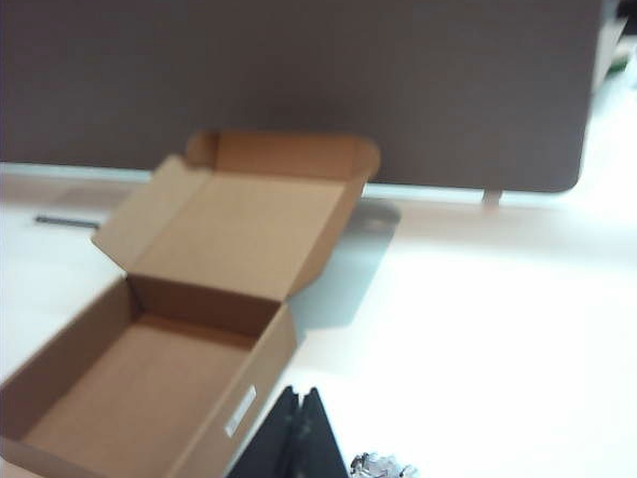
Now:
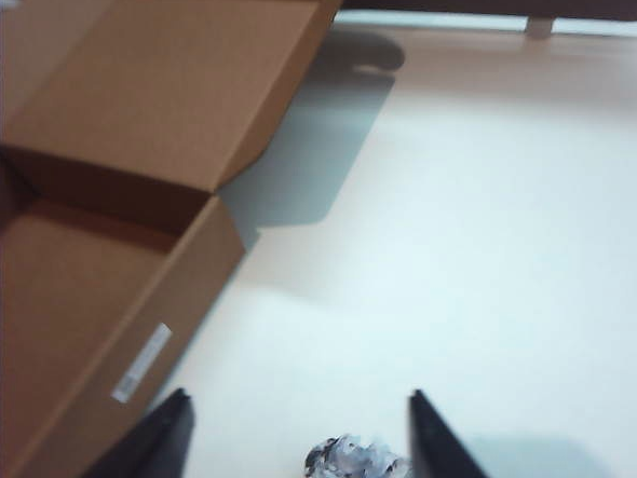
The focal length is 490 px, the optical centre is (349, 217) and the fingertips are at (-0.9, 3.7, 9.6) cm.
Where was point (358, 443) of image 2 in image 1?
[382, 455]
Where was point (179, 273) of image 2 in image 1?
[264, 352]
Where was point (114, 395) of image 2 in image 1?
[226, 430]
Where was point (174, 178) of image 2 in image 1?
[256, 293]
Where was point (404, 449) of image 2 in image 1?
[411, 463]
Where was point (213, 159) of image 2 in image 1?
[282, 281]
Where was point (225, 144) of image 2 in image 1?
[289, 271]
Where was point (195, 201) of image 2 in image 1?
[267, 310]
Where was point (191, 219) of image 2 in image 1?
[269, 319]
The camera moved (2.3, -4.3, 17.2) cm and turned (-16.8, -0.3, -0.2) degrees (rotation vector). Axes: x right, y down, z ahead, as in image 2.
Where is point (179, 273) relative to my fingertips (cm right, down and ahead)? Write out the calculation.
Same point in image 1: (264, 352)
Lens distortion: small
Corrected for the turn = (264, 352) rotated by (16.8, 0.3, 0.2) degrees = (269, 205)
Parallax in x = 269 - 179 = 90 px
Pixels from centre = 269 - 349 = -80 px
Depth = (focal length * move right - pixels from centre * move ahead) / parallax = (490 * 2.3 - (-80) * 17.2) / 90 = (1127 - (-1376)) / 90 = 2503 / 90 = 27.8 cm
Right of the camera = (x - centre x) * depth / focal length = (179 - 349) * 27.8 / 490 = -9.6 cm
Down from the camera = (y - centre y) * depth / focal length = (273 - 217) * 27.8 / 490 = 3.2 cm
Offset = (right, down, depth) - fingertips = (-9.6, 3.2, 27.8) - (-0.9, 3.7, 9.6) = (-8.7, -0.5, 18.2) cm
Between the fingers? no
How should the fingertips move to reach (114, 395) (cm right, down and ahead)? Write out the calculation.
Same point in image 1: (226, 430)
Lens distortion: small
Corrected for the turn = (226, 430) rotated by (16.8, 0.3, 0.2) degrees = (238, 274)
Parallax in x = 238 - 114 = 124 px
Pixels from centre = 238 - 349 = -111 px
Depth = (focal length * move right - pixels from centre * move ahead) / parallax = (490 * 2.3 - (-111) * 17.2) / 124 = (1127 - (-1909.2)) / 124 = 3036.2 / 124 = 24.5 cm
Right of the camera ~ -11.6 cm
Down from the camera ~ 8.8 cm
Offset = (right, down, depth) - fingertips = (-11.6, 8.8, 24.5) - (-0.9, 3.7, 9.6) = (-10.7, 5.1, 14.9) cm
Between the fingers? no
